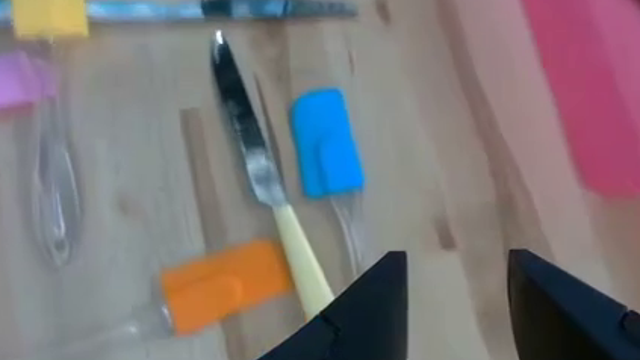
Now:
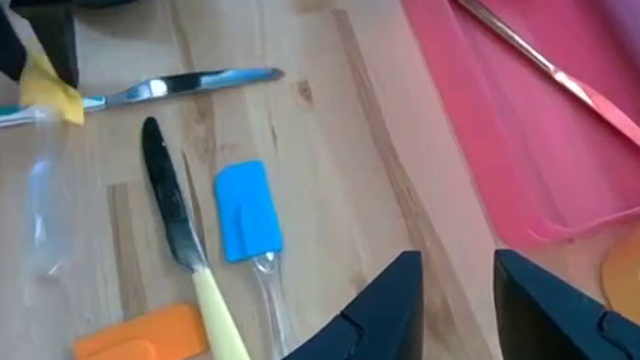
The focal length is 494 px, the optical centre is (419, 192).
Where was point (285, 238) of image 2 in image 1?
[365, 173]
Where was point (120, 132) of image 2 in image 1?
[186, 50]
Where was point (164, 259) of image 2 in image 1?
[243, 191]
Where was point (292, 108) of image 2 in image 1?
[370, 32]
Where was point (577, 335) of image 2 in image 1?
on the gripper
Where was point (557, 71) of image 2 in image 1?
out of view
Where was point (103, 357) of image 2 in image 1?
[190, 290]
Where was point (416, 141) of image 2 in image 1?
[501, 71]
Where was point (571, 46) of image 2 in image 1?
out of view
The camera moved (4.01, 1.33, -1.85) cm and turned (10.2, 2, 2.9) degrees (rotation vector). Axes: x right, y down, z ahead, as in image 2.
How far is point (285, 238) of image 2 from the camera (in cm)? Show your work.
Same point in image 1: (365, 173)
Lens distortion: small
With the camera's turn undone = (365, 173) rotated by (-10.2, -2, -2.9) degrees = (348, 265)
Parallax in x = 348 − 285 = 63 px
Pixels from centre = 348 − 419 = -71 px
Depth = (focal length × move right − pixels from centre × move ahead) ÷ parallax = (494 × 4.01 − (-71) × (-1.85)) ÷ 63 = (1980.94 − 131.35) ÷ 63 = 1849.59 ÷ 63 = 29.4 cm
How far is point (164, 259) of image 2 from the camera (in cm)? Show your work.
Same point in image 1: (243, 191)
Lens distortion: small
With the camera's turn undone = (243, 191) rotated by (-10.2, -2, -2.9) degrees = (222, 290)
Parallax in x = 222 − 164 = 58 px
Pixels from centre = 222 − 419 = -197 px
Depth = (focal length × move right − pixels from centre × move ahead) ÷ parallax = (494 × 4.01 − (-197) × (-1.85)) ÷ 58 = (1980.94 − 364.45) ÷ 58 = 1616.49 ÷ 58 = 27.9 cm
